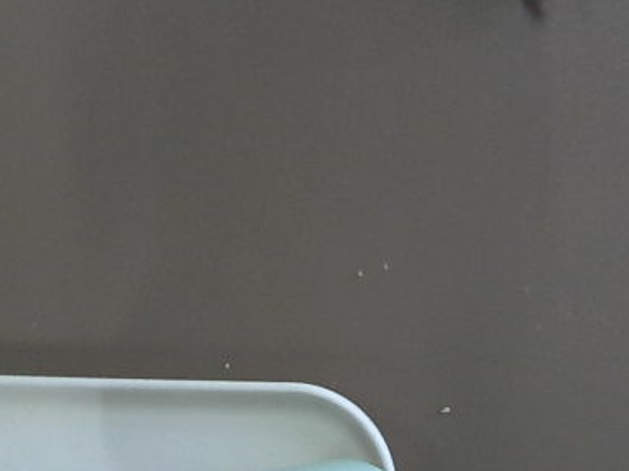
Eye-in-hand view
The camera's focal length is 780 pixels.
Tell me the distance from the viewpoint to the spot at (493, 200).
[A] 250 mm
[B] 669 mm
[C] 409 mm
[A] 250 mm
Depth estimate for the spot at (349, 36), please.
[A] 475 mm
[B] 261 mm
[B] 261 mm
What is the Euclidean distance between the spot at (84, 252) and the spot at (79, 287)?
13 mm
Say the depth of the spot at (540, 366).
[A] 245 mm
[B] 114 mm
[A] 245 mm
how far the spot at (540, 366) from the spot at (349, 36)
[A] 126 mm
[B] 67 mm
[A] 126 mm
